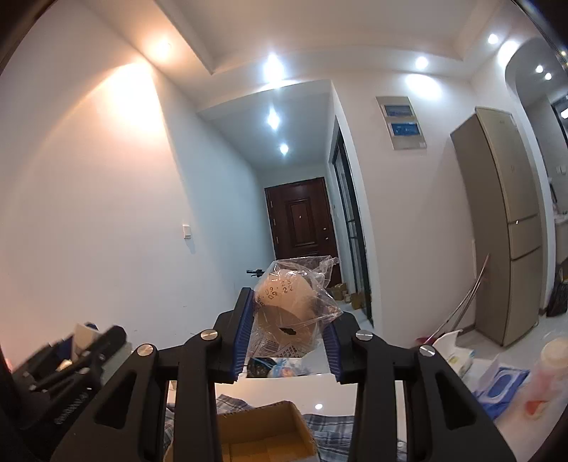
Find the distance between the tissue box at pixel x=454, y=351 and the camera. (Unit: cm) Around 30.9 cm.
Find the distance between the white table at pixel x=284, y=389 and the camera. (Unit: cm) Around 45.4 cm.
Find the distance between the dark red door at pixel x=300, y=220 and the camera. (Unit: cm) Around 420.3 cm.
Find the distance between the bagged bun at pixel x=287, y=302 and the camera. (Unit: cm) Around 10.1 cm.
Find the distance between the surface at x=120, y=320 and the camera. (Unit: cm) Around 69.9 cm.
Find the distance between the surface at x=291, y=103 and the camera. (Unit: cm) Around 188.3 cm.
